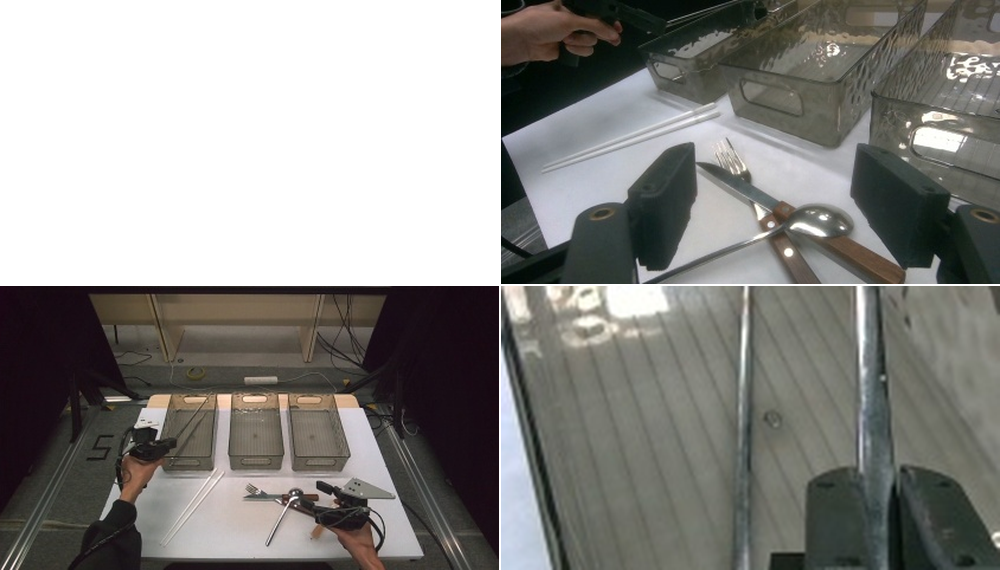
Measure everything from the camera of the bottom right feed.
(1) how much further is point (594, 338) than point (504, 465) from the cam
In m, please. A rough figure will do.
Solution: 0.04 m.
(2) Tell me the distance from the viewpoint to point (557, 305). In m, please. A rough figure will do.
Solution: 0.28 m.
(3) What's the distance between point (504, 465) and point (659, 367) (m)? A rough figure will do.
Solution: 0.07 m.
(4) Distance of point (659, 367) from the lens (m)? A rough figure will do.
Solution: 0.26 m.
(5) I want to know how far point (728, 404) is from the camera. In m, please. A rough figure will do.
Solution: 0.25 m.
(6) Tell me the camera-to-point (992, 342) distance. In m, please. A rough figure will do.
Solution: 0.22 m.
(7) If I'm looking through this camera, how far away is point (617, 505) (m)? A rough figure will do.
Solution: 0.22 m.
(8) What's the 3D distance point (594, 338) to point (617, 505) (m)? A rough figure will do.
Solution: 0.08 m.
